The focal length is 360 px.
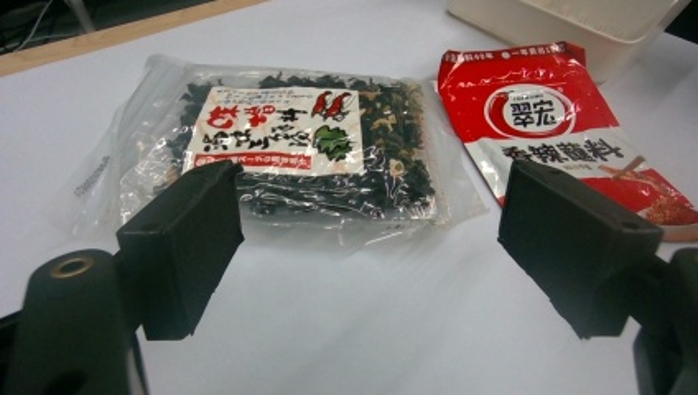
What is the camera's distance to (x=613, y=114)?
35.1 cm

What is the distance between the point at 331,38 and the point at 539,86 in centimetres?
21.9

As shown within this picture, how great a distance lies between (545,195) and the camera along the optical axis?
0.281 ft

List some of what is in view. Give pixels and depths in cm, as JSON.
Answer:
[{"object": "red sauce packet", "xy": [547, 116], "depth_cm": 32.5}]

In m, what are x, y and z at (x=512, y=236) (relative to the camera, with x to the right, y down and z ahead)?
(0.045, 0.011, 0.098)

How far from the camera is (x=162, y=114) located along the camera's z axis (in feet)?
0.89

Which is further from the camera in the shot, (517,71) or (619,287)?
(517,71)

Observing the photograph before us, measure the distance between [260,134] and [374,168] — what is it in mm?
85

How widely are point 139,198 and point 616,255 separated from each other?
238 mm

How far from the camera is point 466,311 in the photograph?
0.21 m

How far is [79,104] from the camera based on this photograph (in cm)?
29.1

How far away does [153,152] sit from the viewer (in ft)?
0.80

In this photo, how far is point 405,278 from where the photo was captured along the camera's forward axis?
21.9 centimetres

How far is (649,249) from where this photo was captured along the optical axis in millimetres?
69

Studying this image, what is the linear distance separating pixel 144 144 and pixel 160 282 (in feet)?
0.70

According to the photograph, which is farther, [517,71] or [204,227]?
[517,71]

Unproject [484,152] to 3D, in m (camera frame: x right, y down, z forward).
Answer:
(0.111, -0.037, 0.292)

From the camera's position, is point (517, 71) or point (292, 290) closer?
point (292, 290)
